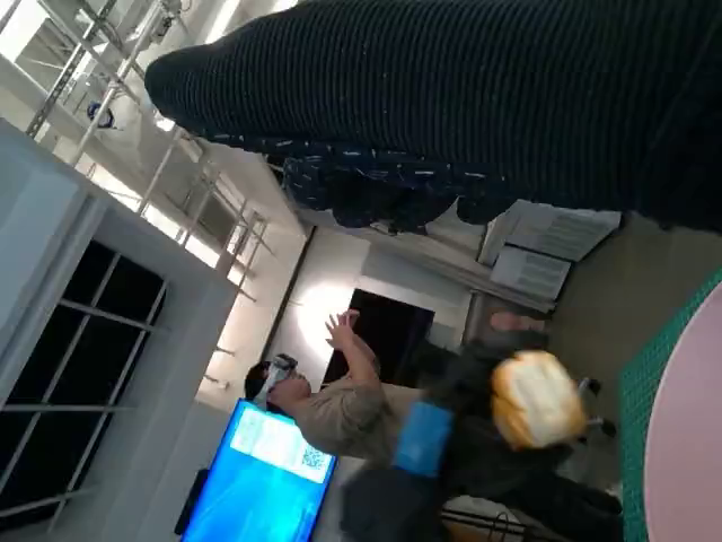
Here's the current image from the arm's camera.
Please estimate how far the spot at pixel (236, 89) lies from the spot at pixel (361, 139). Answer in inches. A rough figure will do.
1 inch

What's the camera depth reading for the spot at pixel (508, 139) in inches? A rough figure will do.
3 inches

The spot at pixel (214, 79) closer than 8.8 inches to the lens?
Yes

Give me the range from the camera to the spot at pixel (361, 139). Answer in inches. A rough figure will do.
4 inches

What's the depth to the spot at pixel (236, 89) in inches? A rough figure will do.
4 inches

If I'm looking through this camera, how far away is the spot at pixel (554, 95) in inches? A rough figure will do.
3 inches

